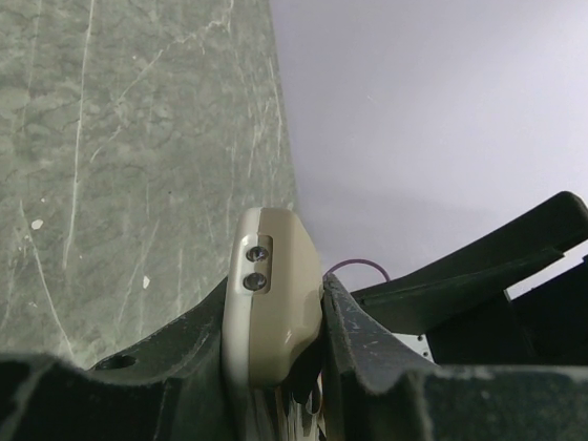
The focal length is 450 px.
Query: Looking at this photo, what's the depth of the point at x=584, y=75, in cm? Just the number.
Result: 63.9
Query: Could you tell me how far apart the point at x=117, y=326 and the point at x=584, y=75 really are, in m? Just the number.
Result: 0.690
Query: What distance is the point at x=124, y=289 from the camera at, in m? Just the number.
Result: 0.334
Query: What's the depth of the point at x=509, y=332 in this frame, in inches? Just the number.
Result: 7.8
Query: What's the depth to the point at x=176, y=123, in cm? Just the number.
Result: 42.6
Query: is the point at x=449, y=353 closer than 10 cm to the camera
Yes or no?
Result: no
